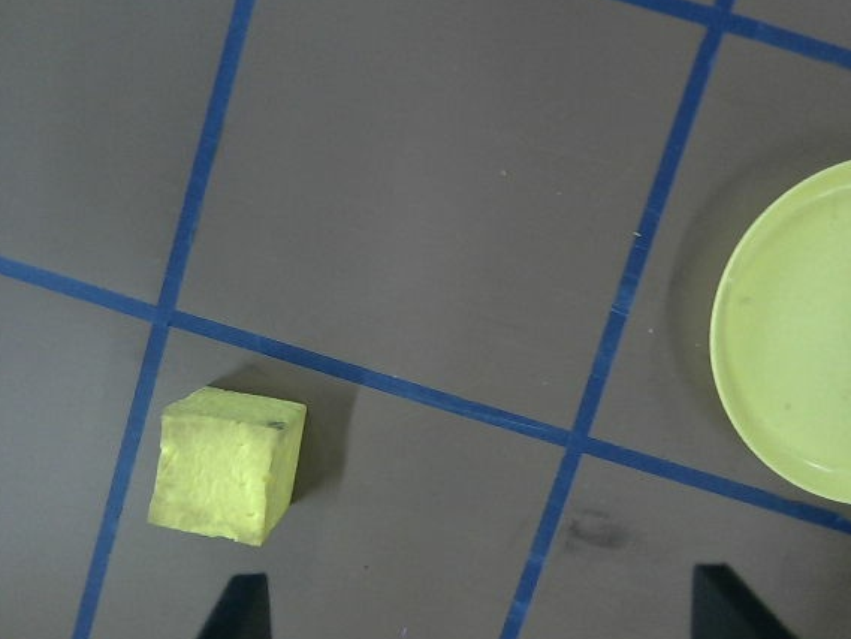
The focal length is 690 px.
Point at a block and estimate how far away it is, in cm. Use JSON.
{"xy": [229, 445], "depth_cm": 34.1}
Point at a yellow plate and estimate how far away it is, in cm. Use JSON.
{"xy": [803, 329], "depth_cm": 37.8}
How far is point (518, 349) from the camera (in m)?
0.388
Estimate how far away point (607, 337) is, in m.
0.385
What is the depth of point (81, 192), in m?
0.388
